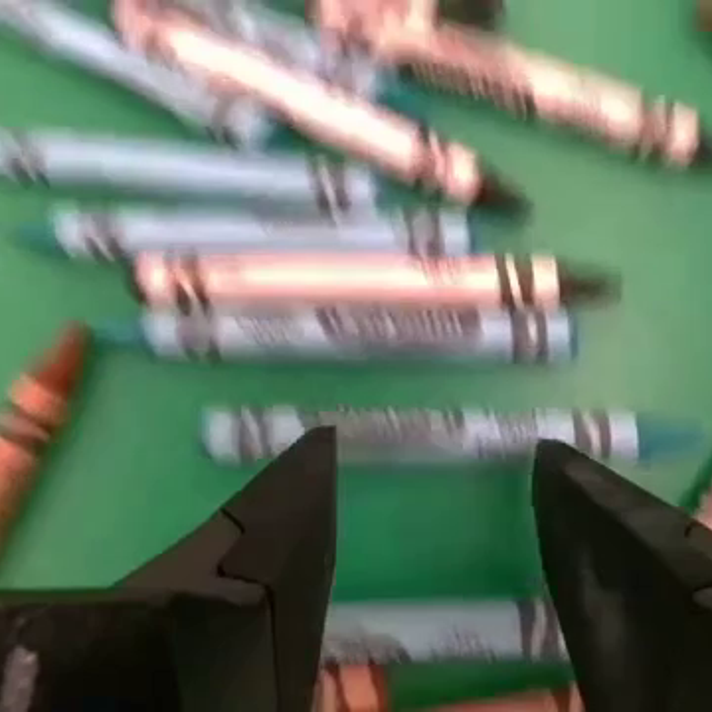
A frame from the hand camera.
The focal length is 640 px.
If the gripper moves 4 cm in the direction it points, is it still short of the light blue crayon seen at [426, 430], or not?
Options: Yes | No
No
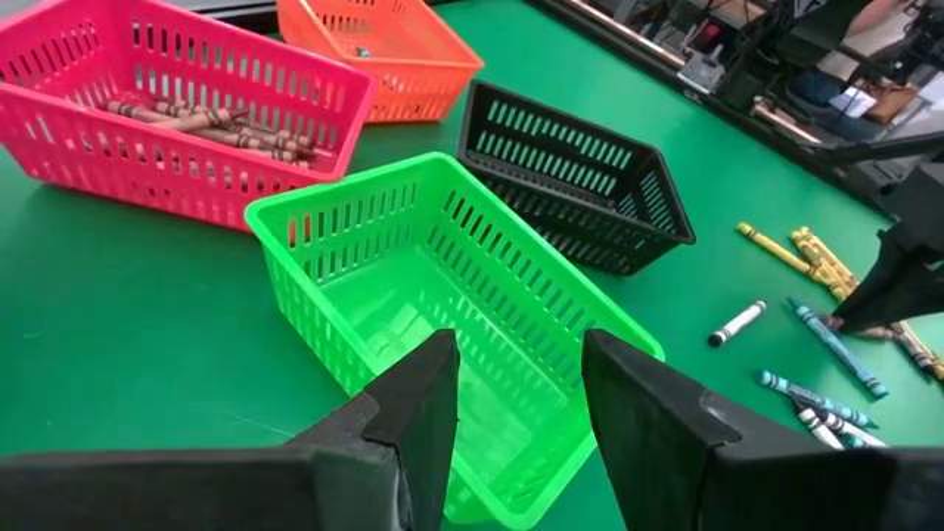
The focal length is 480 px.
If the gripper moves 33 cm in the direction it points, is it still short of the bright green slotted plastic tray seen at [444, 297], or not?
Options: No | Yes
No
